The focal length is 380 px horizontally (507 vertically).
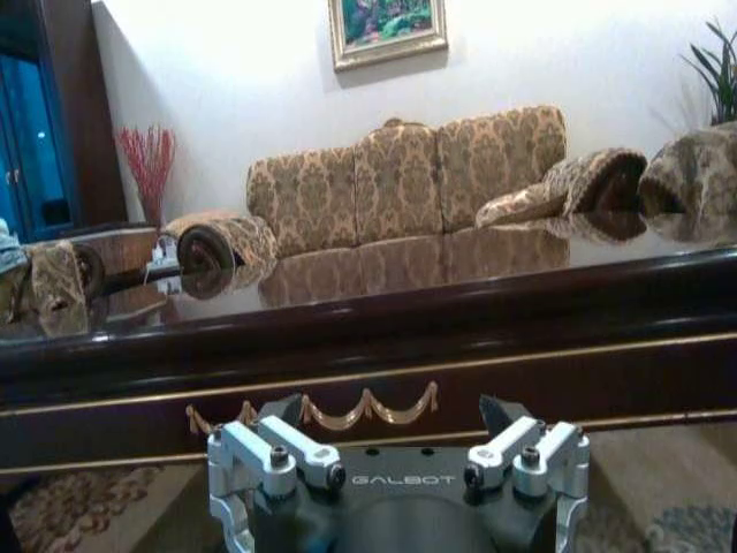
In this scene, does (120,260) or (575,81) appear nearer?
(120,260)

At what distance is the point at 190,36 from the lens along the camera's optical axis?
9.041ft

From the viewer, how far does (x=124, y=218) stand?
9.678ft

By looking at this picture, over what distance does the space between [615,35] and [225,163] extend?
276.5 cm

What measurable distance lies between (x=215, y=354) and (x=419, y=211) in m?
1.801

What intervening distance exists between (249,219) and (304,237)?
352mm

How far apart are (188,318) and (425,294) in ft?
1.438

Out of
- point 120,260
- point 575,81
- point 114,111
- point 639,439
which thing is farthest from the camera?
point 114,111

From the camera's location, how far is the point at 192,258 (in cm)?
196.1

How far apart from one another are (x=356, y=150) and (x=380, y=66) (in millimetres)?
531

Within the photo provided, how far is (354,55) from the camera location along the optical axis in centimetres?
261.3

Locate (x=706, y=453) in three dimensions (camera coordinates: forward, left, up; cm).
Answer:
(102.2, -92.4, -35.8)

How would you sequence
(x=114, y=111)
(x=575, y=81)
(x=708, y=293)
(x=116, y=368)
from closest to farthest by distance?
(x=708, y=293), (x=116, y=368), (x=575, y=81), (x=114, y=111)

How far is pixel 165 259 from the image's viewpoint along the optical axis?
213.6 centimetres

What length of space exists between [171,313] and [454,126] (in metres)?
1.972

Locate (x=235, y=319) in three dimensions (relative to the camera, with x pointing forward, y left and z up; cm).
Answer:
(65.6, 23.8, -5.2)

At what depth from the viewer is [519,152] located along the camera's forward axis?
2.226m

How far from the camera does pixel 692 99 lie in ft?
7.846

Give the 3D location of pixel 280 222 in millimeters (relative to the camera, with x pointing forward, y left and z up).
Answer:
(2458, 595, 283)

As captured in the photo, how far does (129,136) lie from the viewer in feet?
8.681

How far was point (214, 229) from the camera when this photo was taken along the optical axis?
6.371 feet

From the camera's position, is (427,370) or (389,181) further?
(389,181)

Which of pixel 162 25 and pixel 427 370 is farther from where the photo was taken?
pixel 162 25
